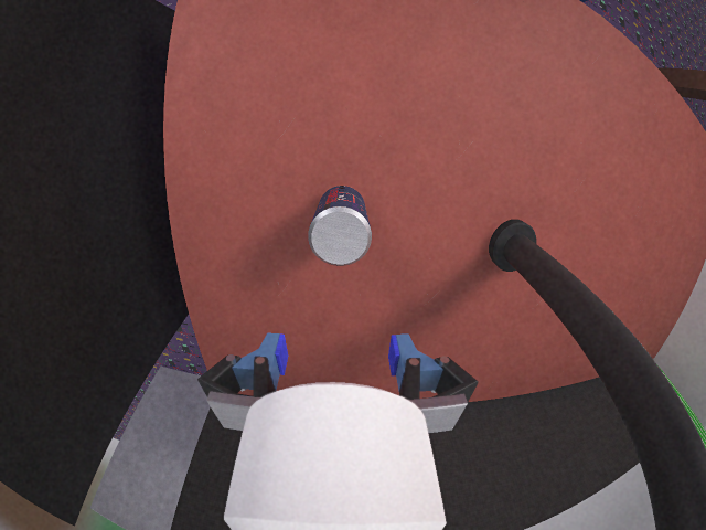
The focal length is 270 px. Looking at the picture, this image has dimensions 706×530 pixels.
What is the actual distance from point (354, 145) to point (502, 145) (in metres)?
0.222

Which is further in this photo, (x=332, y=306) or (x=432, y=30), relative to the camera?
(x=332, y=306)

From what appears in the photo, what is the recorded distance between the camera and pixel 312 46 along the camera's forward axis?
11.04 inches

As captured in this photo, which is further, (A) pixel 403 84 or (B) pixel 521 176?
(B) pixel 521 176

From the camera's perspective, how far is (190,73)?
0.281m

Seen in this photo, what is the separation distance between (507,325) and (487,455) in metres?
0.345

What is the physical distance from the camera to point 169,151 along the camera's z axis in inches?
13.13

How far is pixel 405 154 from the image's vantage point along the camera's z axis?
0.352m

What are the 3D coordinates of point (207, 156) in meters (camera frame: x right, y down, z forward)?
(-0.213, -0.160, 0.343)

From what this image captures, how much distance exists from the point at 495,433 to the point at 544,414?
0.658 feet

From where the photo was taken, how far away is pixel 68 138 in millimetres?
262

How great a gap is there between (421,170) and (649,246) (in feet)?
2.287

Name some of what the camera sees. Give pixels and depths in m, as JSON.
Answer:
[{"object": "can", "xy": [340, 228], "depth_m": 0.273}]

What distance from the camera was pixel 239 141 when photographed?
0.337 meters

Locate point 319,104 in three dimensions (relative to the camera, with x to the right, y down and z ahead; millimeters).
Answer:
(-45, -213, 319)

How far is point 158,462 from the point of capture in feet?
3.620

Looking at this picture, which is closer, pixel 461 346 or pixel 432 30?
pixel 432 30

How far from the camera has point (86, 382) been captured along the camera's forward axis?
337mm
